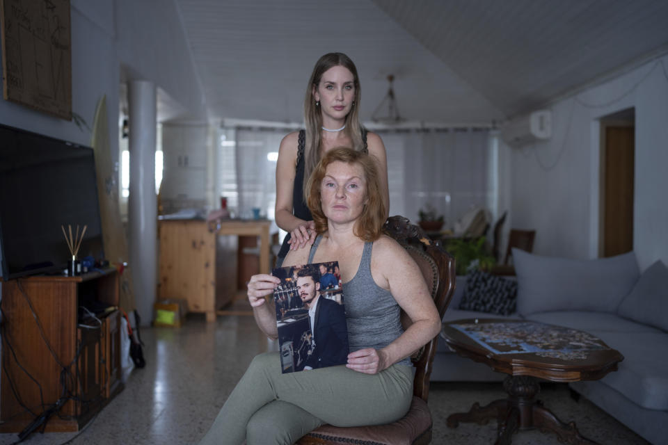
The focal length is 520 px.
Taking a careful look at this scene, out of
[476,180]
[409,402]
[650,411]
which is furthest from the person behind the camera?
[476,180]

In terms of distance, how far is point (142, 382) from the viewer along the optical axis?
3113 mm

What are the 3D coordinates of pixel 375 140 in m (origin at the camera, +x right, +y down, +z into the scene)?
(0.15, -0.29, 1.83)

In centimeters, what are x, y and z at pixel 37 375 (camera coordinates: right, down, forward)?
(-138, 71, 242)

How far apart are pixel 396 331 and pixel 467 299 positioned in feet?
6.77

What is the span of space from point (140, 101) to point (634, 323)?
165 inches

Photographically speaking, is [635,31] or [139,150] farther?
[139,150]

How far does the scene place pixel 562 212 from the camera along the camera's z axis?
5.65 meters

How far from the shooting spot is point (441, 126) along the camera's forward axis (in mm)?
8273

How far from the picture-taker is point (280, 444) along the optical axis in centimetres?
128

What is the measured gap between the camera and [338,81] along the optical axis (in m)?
1.72

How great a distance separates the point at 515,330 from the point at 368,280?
4.17 feet

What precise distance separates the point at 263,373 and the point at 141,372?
223cm

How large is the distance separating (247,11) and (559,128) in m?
3.70

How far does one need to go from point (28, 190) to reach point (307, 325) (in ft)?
6.03

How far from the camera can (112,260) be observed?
139 inches

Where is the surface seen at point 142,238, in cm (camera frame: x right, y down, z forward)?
(-170, 14, 460)

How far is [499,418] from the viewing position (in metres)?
2.37

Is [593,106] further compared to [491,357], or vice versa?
[593,106]

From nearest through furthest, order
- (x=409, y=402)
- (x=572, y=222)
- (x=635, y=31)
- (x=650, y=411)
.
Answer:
(x=409, y=402), (x=650, y=411), (x=635, y=31), (x=572, y=222)

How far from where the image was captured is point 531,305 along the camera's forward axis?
336 centimetres

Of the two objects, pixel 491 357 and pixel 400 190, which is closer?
pixel 491 357

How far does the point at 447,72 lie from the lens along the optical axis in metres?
6.81
